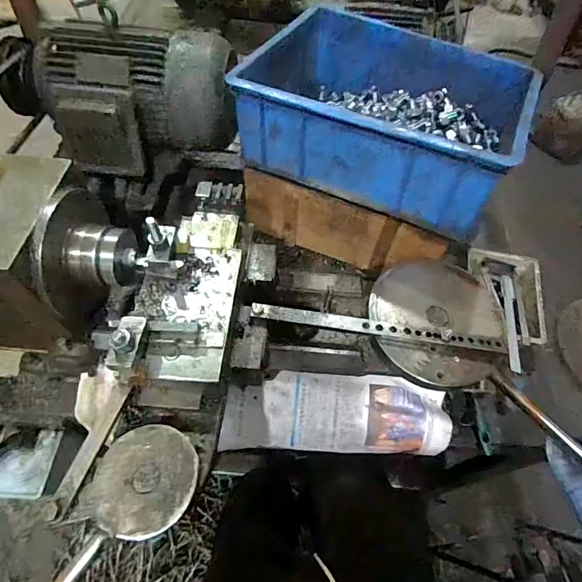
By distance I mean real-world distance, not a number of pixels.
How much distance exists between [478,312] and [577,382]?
1.162 meters

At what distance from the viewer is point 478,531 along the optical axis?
1.163 metres

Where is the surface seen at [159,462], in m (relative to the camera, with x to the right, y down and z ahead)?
(-0.131, 0.170, 0.423)

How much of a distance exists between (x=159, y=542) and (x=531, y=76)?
126.5 cm

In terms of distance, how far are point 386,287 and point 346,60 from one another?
0.435 metres

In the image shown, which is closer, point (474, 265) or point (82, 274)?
point (82, 274)

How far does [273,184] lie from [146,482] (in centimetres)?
45.9

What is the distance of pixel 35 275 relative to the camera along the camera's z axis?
0.428m

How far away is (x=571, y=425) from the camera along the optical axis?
1.384 m

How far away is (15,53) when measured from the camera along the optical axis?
2.129ft

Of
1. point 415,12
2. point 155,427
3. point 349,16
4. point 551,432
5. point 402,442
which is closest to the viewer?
point 155,427

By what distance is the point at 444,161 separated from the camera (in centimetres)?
49.1

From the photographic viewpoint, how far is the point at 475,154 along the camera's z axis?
0.461m

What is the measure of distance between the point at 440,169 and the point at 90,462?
515 mm

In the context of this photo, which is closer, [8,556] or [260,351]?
[260,351]

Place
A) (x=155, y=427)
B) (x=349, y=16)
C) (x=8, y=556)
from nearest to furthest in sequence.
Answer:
(x=155, y=427) < (x=349, y=16) < (x=8, y=556)

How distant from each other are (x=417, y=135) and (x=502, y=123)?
0.268 metres

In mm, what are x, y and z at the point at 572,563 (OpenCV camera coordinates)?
(404, 389, 584)

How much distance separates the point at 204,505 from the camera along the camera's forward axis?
3.661 feet

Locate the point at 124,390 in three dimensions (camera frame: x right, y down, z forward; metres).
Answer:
(-0.179, 0.106, 0.453)

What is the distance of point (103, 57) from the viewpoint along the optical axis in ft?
2.041

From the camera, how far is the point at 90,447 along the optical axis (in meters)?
0.432

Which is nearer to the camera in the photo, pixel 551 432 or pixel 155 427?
pixel 155 427
